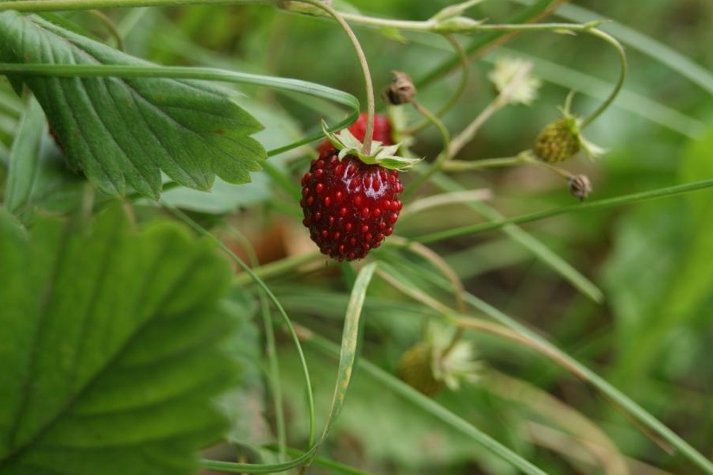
- How far is the green sepal at [374, 153] away from the wild strawberry at [352, 196]? I need it in cm. Leave out the unit.
= 0.7
- Find the distance between the green leaf at [129, 113] and the strawberry stem at [360, 59]. I need it in cm. Leave out the unit.
= 2.7
- What's the spatial distance between pixel [207, 367] and pixel [330, 182]? I need it in cm. Leave out the unit.
= 3.6
- Compute the norm of the vector from pixel [19, 278] to pixel [221, 171]. I need it in cm. Leave out the unit.
= 3.3
- Out of pixel [19, 278] and the green sepal at [374, 153], which is closer in?
= pixel [19, 278]
- How far is pixel [221, 171] from where the picture was taken? I need it in cm. Leave out the unit.
= 14.7
